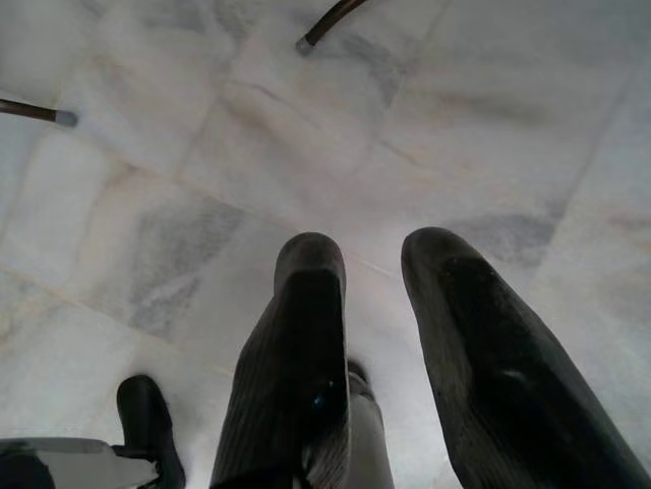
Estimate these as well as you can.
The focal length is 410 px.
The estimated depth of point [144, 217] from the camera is 69.1 cm.
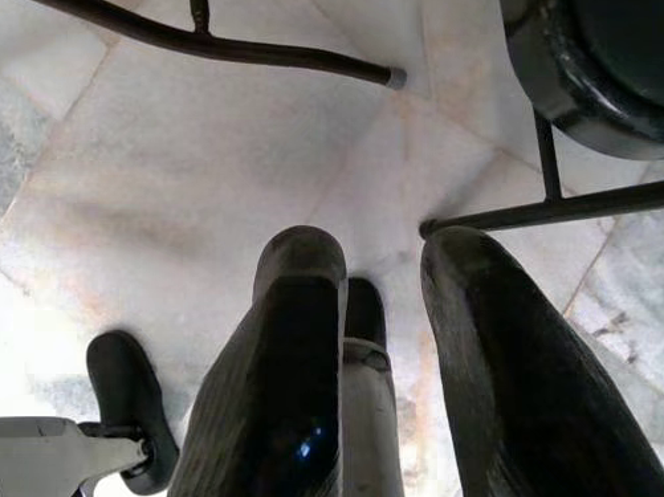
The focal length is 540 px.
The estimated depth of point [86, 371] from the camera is 66.4 cm.
